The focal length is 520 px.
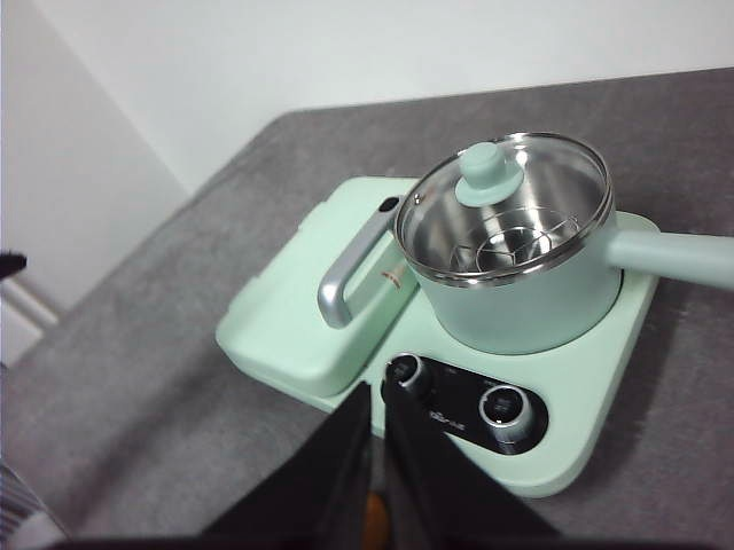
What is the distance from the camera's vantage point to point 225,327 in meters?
0.50

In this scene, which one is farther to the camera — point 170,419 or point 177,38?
point 177,38

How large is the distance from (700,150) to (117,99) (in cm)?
137.8

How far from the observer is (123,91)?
4.412 feet

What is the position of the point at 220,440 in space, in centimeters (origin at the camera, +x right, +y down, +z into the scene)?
(-15.5, 16.7, 51.6)

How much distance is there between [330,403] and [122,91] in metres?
1.25

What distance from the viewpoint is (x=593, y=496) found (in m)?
0.35

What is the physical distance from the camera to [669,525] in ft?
1.06

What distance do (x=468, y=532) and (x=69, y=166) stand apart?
1.49m

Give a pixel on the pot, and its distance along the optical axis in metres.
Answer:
(515, 300), 0.346 metres

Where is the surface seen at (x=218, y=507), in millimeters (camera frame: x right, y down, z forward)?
(-140, 208, 462)

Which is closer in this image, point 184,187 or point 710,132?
point 710,132

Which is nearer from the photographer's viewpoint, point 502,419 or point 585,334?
point 502,419

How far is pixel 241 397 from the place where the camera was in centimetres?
54.7

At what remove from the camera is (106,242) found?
4.587ft

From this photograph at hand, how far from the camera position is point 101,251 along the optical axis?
1.39 m

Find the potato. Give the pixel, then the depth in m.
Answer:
[375,521], 0.374 m

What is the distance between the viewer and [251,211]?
83.5 centimetres

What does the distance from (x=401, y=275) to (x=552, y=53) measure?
0.45 meters
